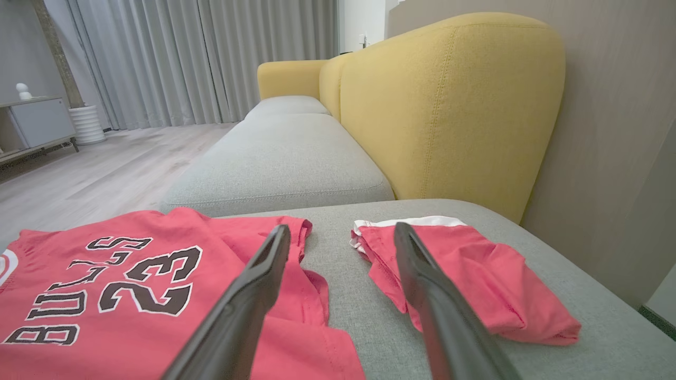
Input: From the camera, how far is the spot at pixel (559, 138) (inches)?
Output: I'd say 21.7 inches.
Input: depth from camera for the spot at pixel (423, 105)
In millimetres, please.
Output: Somewhere near 529 millimetres.
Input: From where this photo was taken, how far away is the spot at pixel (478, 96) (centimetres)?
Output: 48.6 centimetres or so.
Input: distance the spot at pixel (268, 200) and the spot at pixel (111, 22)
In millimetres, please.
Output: I get 3739 millimetres.
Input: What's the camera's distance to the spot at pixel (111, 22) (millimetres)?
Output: About 2688 millimetres from the camera.
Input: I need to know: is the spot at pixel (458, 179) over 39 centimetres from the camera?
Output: yes
